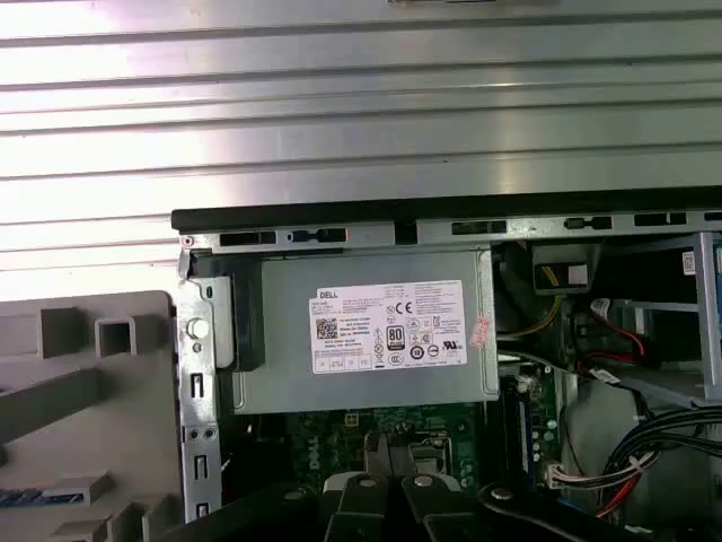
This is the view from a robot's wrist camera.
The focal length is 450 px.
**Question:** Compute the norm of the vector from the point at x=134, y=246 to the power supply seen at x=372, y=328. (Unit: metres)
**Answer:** 0.256 metres

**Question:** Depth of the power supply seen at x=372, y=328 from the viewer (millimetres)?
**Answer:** 224 millimetres

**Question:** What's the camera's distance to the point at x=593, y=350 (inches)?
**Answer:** 13.6 inches

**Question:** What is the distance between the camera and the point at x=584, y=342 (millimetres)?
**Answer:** 369 millimetres

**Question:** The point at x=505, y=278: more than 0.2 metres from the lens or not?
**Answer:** Yep

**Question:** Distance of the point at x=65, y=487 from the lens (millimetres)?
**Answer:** 346 millimetres

